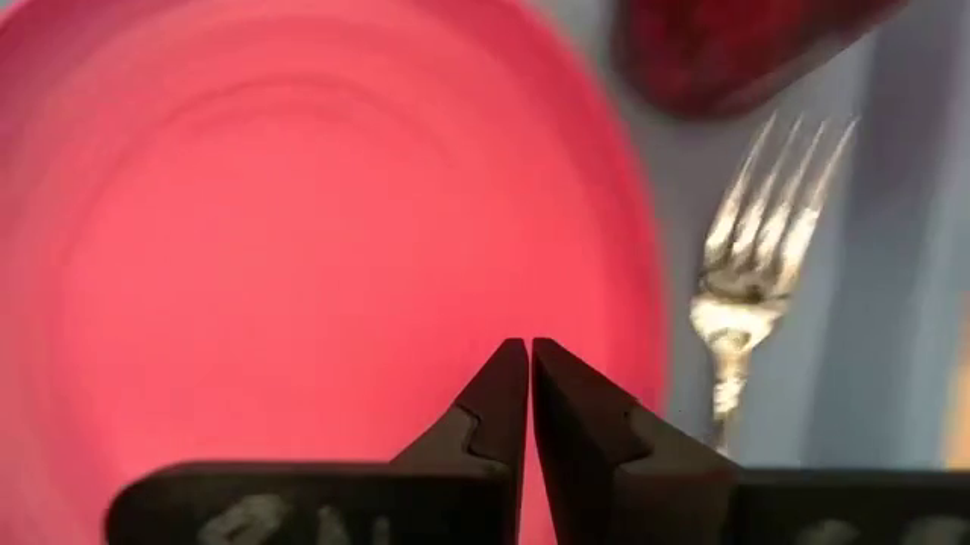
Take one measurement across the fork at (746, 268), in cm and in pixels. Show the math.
Physical size ≈ 2.7 cm
Edges: (703, 252), (794, 286)
Apparent size = √((794 - 703)² + (286 - 252)²) = 97 px
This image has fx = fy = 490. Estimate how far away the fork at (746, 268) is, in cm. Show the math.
Depth = focal length × physical size / apparent size = 490 × 2.7 / 97 = 13.6 cm
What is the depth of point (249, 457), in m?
0.161
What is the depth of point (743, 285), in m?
0.147
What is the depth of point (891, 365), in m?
0.126
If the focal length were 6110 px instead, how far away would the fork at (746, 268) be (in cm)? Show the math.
Depth = focal length × physical size / apparent size = 6110 × 2.7 / 97 = 170.1 cm
